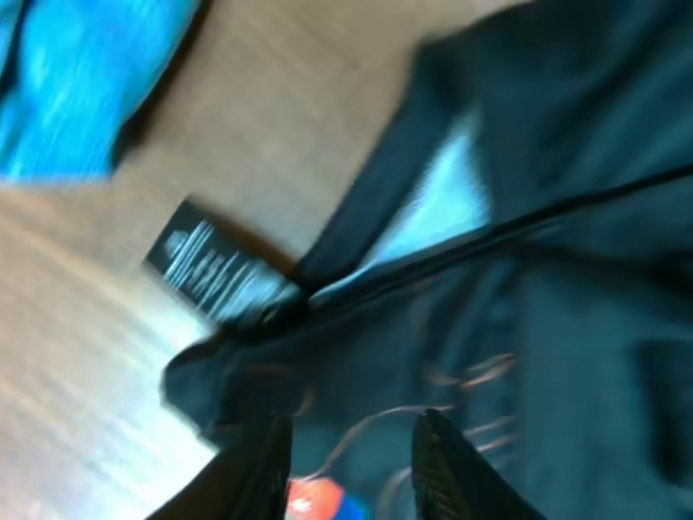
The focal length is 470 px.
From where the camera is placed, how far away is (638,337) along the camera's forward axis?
0.458 feet

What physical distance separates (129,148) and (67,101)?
0.096 ft

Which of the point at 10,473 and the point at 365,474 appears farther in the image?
the point at 10,473

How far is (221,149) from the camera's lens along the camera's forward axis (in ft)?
0.477

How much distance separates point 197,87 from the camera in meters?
0.141

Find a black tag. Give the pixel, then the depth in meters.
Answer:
[210, 267], 0.155 meters

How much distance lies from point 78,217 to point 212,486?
0.130 metres

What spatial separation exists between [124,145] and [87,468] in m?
0.134

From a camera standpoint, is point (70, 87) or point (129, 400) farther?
point (129, 400)

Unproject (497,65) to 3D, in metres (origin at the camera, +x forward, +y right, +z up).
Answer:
(0.127, 0.041, 0.053)

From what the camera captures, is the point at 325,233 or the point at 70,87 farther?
the point at 325,233

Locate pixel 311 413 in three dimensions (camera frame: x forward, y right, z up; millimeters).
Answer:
(158, -12, -52)

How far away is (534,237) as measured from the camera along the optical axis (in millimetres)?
139

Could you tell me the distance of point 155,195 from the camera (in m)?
0.153

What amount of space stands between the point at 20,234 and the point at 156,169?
0.058 m

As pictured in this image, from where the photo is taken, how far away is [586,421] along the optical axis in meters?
0.150

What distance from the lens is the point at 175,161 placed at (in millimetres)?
148

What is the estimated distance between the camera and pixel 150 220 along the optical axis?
0.156 metres
